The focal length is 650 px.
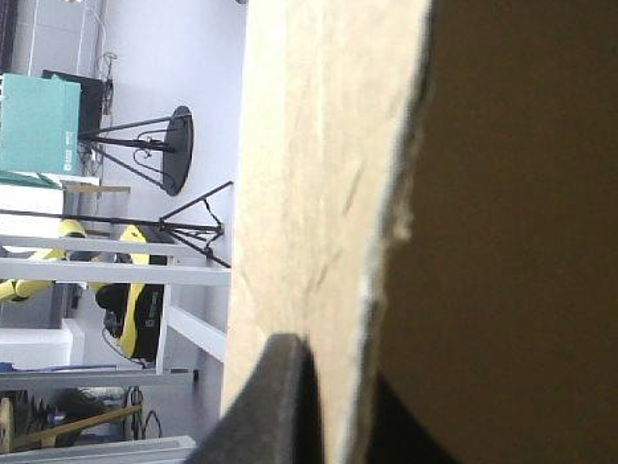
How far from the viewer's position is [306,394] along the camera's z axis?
0.096m

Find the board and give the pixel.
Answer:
(335,116)

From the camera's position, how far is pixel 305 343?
0.107 meters

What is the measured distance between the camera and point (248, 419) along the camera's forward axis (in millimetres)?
86

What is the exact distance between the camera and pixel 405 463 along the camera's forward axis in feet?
0.249

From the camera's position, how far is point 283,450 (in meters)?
0.079
